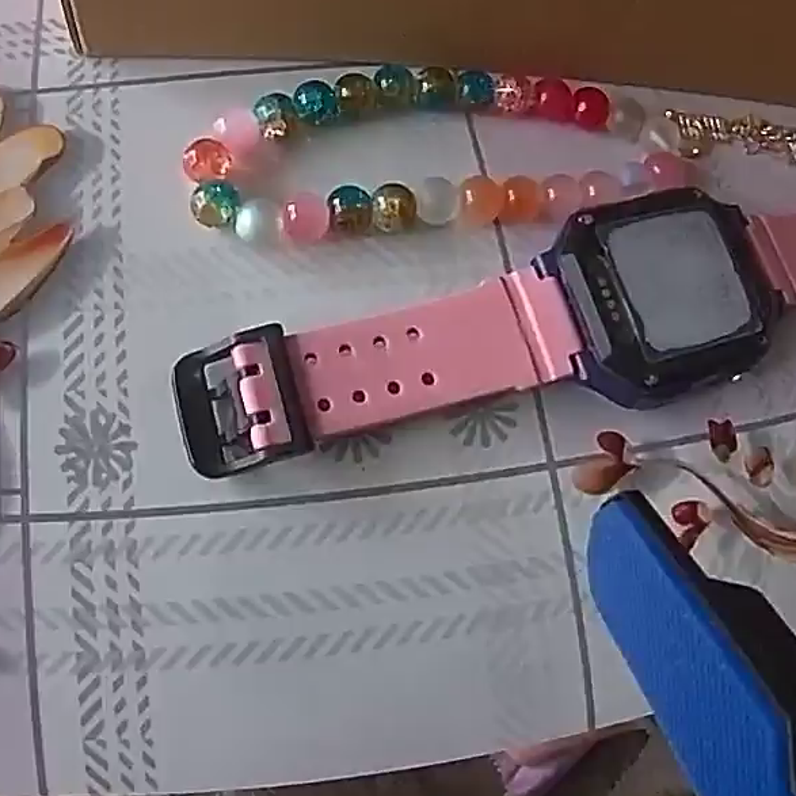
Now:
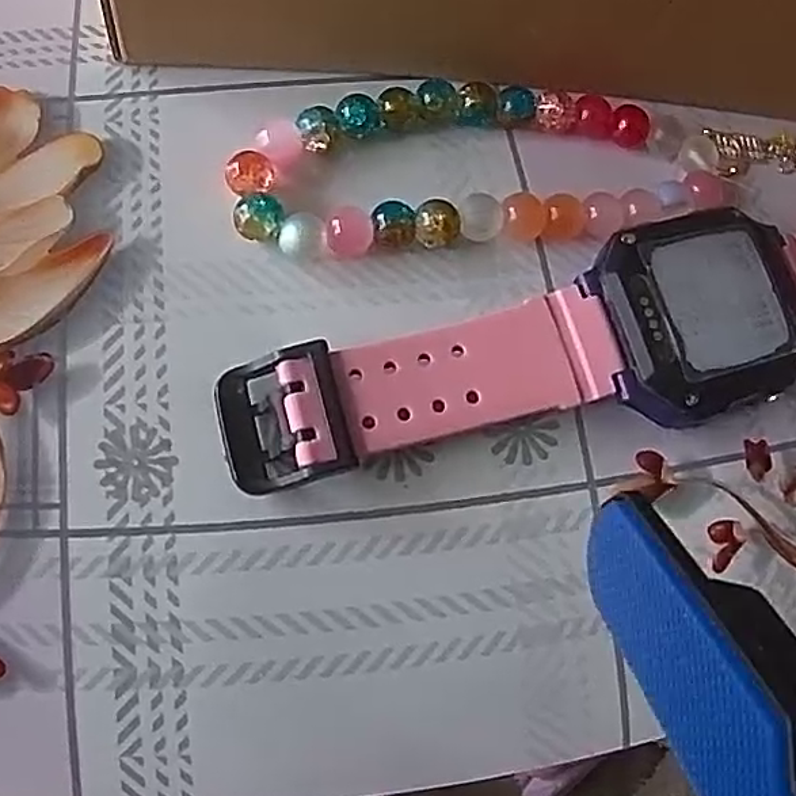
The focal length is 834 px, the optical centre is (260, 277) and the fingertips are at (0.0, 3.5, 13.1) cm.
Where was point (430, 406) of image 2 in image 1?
[386, 388]
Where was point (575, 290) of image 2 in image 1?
[532, 272]
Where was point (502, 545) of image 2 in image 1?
[461, 527]
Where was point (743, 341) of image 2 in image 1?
[704, 320]
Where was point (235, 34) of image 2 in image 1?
[195, 27]
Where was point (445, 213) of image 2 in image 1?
[401, 197]
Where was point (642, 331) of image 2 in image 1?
[600, 311]
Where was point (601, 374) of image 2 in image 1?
[559, 355]
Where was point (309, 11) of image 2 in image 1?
[264, 1]
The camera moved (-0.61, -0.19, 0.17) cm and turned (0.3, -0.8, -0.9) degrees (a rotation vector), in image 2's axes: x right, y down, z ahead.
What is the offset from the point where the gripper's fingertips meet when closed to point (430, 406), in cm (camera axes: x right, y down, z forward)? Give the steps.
Same point in image 1: (386, 388)
Lens distortion: too large to triangulate
Estimated depth ≈ 14.8 cm
Right of the camera = (x - centre x) · depth / focal length = (430 - 260) · 14.8 / 834 = 3.0 cm
Down from the camera = (y - centre y) · depth / focal length = (406 - 277) · 14.8 / 834 = 2.3 cm
Offset = (right, down, depth) - fingertips = (3.0, 2.3, 14.8) - (0.0, 3.5, 13.1) = (3.0, -1.2, 1.7) cm
Between the fingers? no
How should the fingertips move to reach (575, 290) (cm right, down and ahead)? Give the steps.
Same point in image 1: (532, 272)
Lens distortion: too large to triangulate
Estimated depth ≈ 15.4 cm
Right of the camera ≈ 6.1 cm
Down from the camera ≈ 0.3 cm
Offset = (right, down, depth) - fingertips = (6.1, 0.3, 15.4) - (0.0, 3.5, 13.1) = (6.1, -3.2, 2.3) cm
Between the fingers? no
